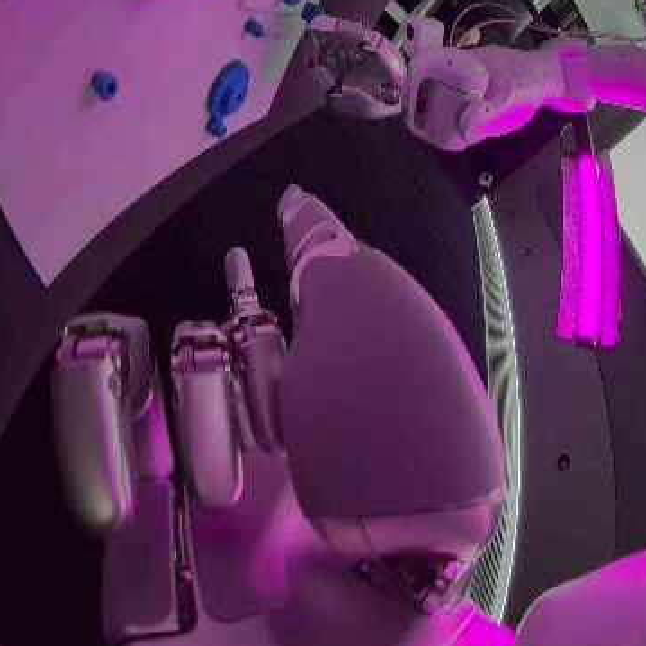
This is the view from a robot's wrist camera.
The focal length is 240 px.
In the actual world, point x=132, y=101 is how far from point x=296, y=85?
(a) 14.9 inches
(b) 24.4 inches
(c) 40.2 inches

a

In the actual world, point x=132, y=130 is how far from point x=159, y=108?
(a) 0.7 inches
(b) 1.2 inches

b

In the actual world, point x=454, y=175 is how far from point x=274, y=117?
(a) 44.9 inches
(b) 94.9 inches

b

